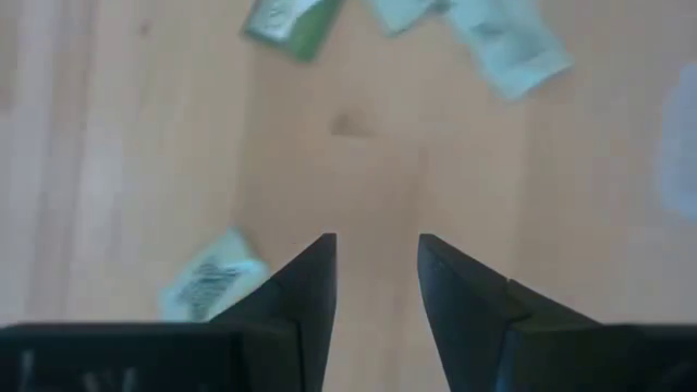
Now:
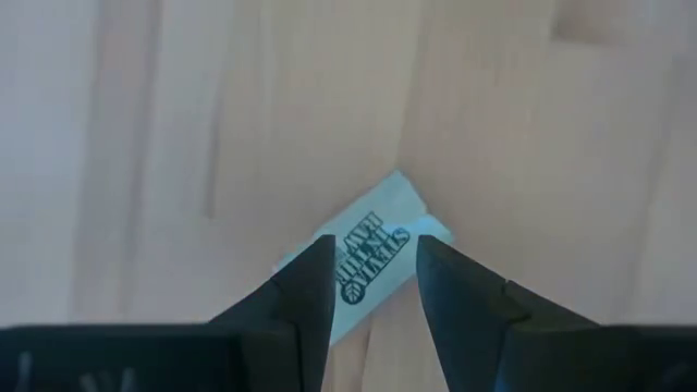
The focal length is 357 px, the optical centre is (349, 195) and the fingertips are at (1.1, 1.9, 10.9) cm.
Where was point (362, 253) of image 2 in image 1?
[205, 284]
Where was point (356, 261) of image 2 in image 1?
[201, 290]
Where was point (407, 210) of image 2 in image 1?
[236, 255]
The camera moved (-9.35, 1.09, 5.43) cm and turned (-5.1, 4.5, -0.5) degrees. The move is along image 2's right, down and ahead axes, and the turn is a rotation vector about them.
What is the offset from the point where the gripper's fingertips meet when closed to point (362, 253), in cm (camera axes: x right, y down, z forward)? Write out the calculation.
In image 1: (205, 284)
Lens distortion: small
Without the rotation = (205, 284) rotated by (5.1, -4.5, 0.5) degrees = (174, 252)
Disparity in x = 174 - 362 = -188 px
Pixels from centre = 174 - 349 = -175 px
Depth = (focal length * move right - pixels from centre * move ahead) / disparity = (357 * (-9.35) - (-175) * 5.43) / (-188) = (-3337.95 - (-950.25)) / (-188) = -2387.7 / (-188) = 12.7 cm
Right of the camera = (x - centre x) * depth / focal length = (362 - 349) * 12.7 / 357 = 0.5 cm
Down from the camera = (y - centre y) * depth / focal length = (253 - 195) * 12.7 / 357 = 2.1 cm
Offset = (right, down, depth) - fingertips = (0.5, 2.1, 12.7) - (1.1, 1.9, 10.9) = (-0.6, 0.2, 1.8) cm
Between the fingers? no
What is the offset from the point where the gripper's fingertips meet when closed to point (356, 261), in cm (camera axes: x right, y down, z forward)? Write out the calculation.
In image 1: (201, 290)
Lens distortion: small
Without the rotation = (201, 290) rotated by (5.1, -4.5, 0.5) degrees = (170, 258)
Disparity in x = 170 - 356 = -186 px
Pixels from centre = 170 - 349 = -179 px
Depth = (focal length * move right - pixels from centre * move ahead) / disparity = (357 * (-9.35) - (-179) * 5.43) / (-186) = (-3337.95 - (-971.97)) / (-186) = -2365.98 / (-186) = 12.7 cm
Right of the camera = (x - centre x) * depth / focal length = (356 - 349) * 12.7 / 357 = 0.2 cm
Down from the camera = (y - centre y) * depth / focal length = (261 - 195) * 12.7 / 357 = 2.3 cm
Offset = (right, down, depth) - fingertips = (0.2, 2.3, 12.7) - (1.1, 1.9, 10.9) = (-0.9, 0.4, 1.8) cm
Between the fingers? maybe
